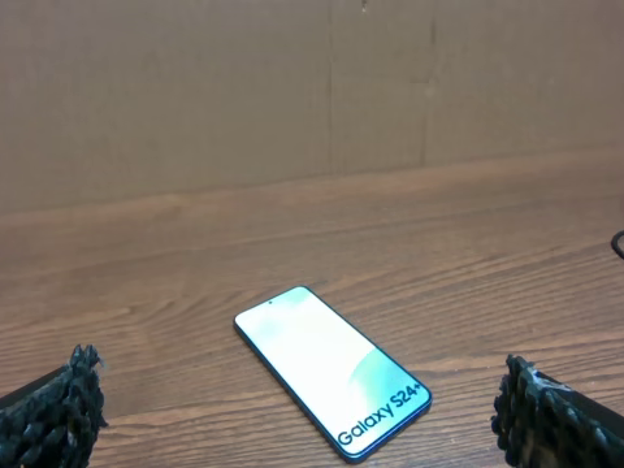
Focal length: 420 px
| depth margin the spot at (250, 90) over the spot at (265, 297) | 6.6 inches |
| camera range to the spot at (245, 300) | 15.3 inches |
| estimated 3D distance, the spot at (89, 90) to the spot at (245, 300) | 13.9 inches |
| camera-to-spot at (89, 90) distance | 20.7 inches |
| nearest to cam (the spot at (112, 202)|the spot at (70, 57)) | the spot at (70, 57) |
| the spot at (385, 307) camera distance | 14.7 inches |
| line length the spot at (70, 57) to the spot at (265, 297) | 15.2 inches |
| straight-line distance the spot at (250, 90) to the spot at (385, 307) | 13.8 inches |
